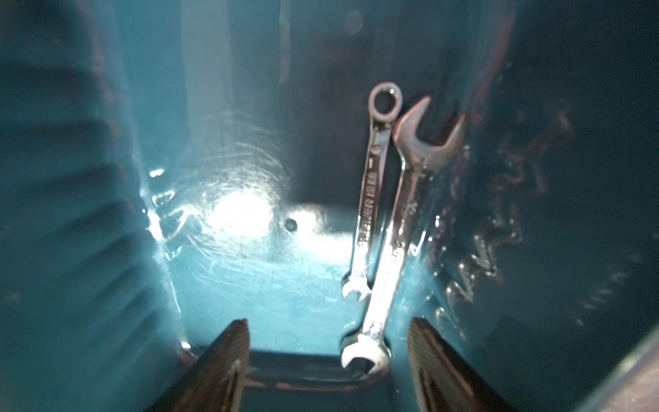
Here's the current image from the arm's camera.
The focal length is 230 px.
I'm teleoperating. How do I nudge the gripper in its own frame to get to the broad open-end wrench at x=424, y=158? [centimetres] 3.9 cm right / 6.1 cm up / 2.8 cm forward.
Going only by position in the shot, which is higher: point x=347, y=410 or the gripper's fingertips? The gripper's fingertips.
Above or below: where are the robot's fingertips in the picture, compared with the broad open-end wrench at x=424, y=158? Below.
